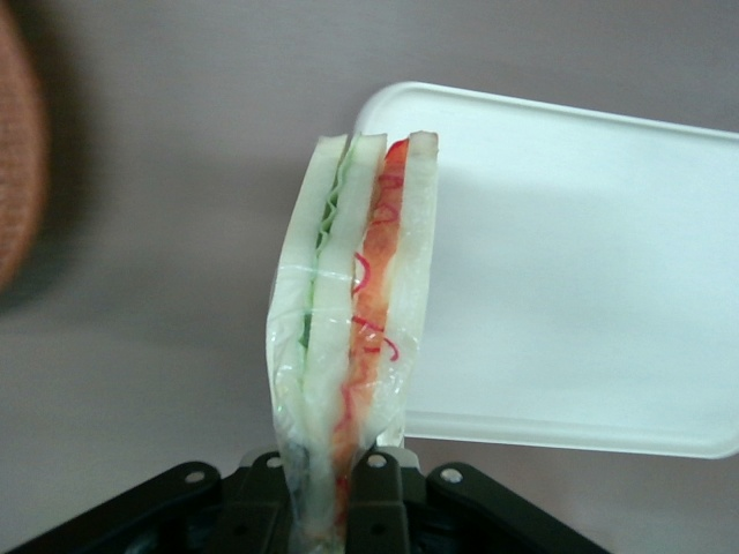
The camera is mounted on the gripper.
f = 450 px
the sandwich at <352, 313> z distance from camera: 0.134 meters.
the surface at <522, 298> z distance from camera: 0.337 meters.
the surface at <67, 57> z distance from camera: 0.259 meters.
